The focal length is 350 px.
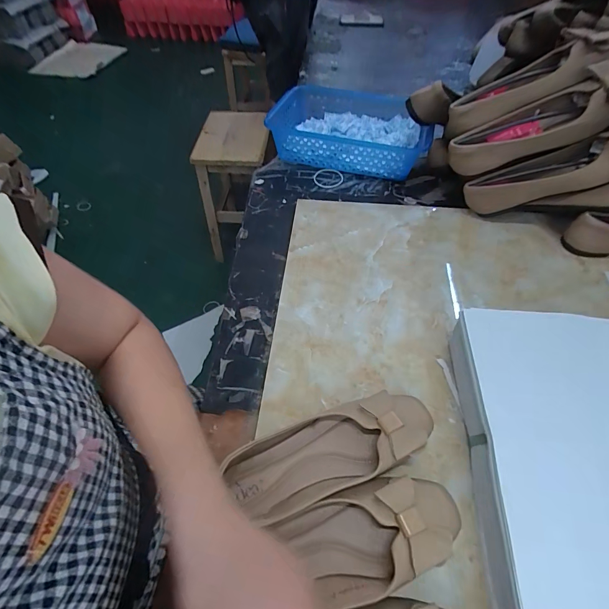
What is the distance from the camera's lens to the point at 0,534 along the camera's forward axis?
167 mm

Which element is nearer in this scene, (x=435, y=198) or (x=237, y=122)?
(x=435, y=198)

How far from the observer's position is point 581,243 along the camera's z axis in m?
0.580

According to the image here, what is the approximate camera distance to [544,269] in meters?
0.570

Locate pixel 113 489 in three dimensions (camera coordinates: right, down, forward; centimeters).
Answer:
(-15.5, 15.0, 28.1)

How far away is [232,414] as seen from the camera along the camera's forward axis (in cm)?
43.4

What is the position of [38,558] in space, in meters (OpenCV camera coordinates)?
(-0.150, 0.143, 0.195)

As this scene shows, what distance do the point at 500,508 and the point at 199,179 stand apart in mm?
1193

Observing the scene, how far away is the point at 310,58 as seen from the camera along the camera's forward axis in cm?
111.0

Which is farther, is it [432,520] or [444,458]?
[444,458]

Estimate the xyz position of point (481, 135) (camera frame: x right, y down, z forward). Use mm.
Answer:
(296, -281, 578)

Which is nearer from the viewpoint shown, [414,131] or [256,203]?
[256,203]

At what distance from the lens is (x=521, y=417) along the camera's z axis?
0.416 m

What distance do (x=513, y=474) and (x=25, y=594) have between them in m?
0.457

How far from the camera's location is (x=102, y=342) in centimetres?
32.0

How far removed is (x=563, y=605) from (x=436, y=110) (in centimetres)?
76.0

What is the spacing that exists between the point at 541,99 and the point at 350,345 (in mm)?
509

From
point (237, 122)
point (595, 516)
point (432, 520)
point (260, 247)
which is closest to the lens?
point (432, 520)

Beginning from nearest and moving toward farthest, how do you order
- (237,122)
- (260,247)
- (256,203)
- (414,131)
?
(260,247) < (256,203) < (414,131) < (237,122)

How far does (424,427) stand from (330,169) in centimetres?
56.3

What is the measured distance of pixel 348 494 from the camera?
13.68 inches

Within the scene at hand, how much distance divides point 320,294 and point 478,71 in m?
1.075

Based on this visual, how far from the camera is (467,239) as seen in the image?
608 mm
